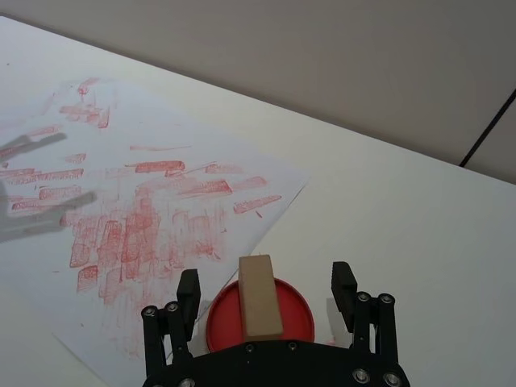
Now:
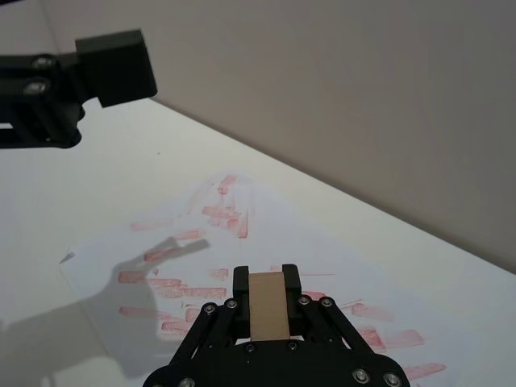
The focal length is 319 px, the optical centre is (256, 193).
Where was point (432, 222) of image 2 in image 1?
[283, 95]
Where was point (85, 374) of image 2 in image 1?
out of view
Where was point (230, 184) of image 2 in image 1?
[90, 85]
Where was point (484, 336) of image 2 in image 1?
[316, 172]
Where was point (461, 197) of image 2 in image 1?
[298, 64]
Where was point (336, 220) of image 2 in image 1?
[197, 105]
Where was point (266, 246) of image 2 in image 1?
[126, 131]
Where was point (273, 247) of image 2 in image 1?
[133, 132]
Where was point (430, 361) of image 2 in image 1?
[270, 195]
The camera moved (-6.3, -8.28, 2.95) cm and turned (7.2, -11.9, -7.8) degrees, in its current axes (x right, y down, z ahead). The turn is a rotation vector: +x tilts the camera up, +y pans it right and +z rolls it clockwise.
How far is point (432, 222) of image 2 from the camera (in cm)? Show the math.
Same point in image 1: (283, 95)
Lens distortion: small
Corrected for the turn = (283, 95) rotated by (-7.2, 11.9, 7.8) degrees = (361, 143)
Shift in y = 143 - 222 = -79 px
Pixels from centre = 143 - 193 = -50 px
Depth = (focal length × move down - pixels from centre × move ahead) / shift = (319 × (-8.28) - (-50) × 2.95) / (-79) = (-2641.32 - (-147.5)) / (-79) = -2493.82 / (-79) = 31.6 cm
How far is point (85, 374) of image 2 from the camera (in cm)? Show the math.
Same point in image 1: out of view, so can't triangulate
Depth ≈ 22.2 cm
